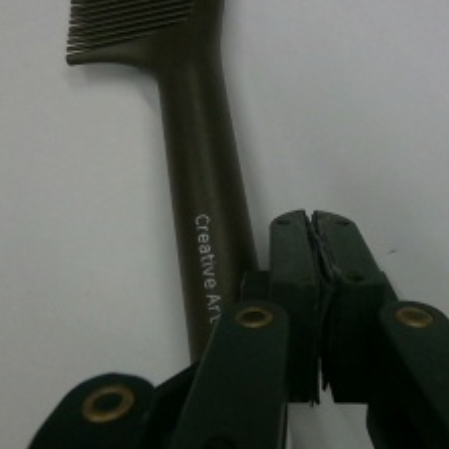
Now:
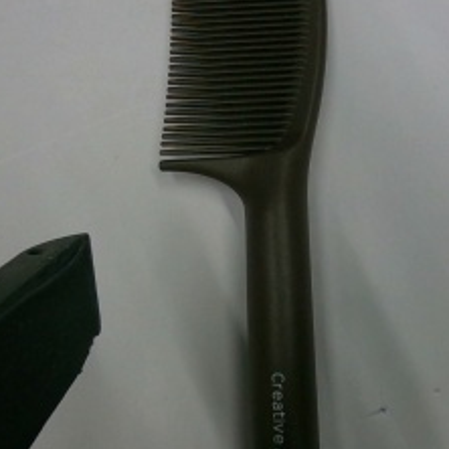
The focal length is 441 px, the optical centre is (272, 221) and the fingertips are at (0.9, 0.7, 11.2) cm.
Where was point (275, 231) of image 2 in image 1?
[186, 83]
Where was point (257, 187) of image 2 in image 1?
[167, 57]
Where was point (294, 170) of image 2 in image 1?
[204, 37]
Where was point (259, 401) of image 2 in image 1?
[186, 247]
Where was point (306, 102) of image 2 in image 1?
out of view
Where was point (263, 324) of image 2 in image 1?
[183, 174]
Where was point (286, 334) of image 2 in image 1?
[206, 175]
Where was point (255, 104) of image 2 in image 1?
out of view
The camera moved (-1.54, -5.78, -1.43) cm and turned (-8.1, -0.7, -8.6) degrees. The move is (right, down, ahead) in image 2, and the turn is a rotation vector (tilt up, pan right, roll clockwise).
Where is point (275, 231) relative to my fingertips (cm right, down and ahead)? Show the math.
Same point in image 1: (186, 83)
Lens distortion: small
With the camera's turn undone = (186, 83) rotated by (8.1, 0.7, 8.6) degrees = (214, 0)
Shift in y = 0 - 231 = -231 px
Pixels from centre = 0 - 221 = -221 px
Depth = (focal length * move down - pixels from centre * move ahead) / shift = (441 * (-5.78) - (-221) * (-1.43)) / (-231) = (-2548.98 - 316.03) / (-231) = -2865.01 / (-231) = 12.4 cm
Right of the camera = (x - centre x) * depth / focal length = (275 - 272) * 12.4 / 441 = 0.1 cm
Down from the camera = (y - centre y) * depth / focal length = (231 - 221) * 12.4 / 441 = 0.3 cm
From the fingertips = (right, down, depth) - fingertips = (0.1, 0.3, 12.4) - (0.9, 0.7, 11.2) = (-0.8, -0.4, 1.2) cm
Between the fingers? maybe
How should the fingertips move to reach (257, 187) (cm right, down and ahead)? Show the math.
Same point in image 1: (167, 57)
Lens distortion: small
With the camera's turn undone = (167, 57) rotated by (8.1, 0.7, 8.6) degrees = (198, -33)
Shift in y = -33 - 187 = -220 px
Pixels from centre = -33 - 221 = -254 px
Depth = (focal length * move down - pixels from centre * move ahead) / shift = (441 * (-5.78) - (-254) * (-1.43)) / (-220) = (-2548.98 - 363.22) / (-220) = -2912.2 / (-220) = 13.2 cm
Right of the camera = (x - centre x) * depth / focal length = (257 - 272) * 13.2 / 441 = -0.4 cm
Down from the camera = (y - centre y) * depth / focal length = (187 - 221) * 13.2 / 441 = -1.0 cm
From the fingertips = (right, down, depth) - fingertips = (-0.4, -1.0, 13.2) - (0.9, 0.7, 11.2) = (-1.3, -1.7, 2.0) cm
Between the fingers? no
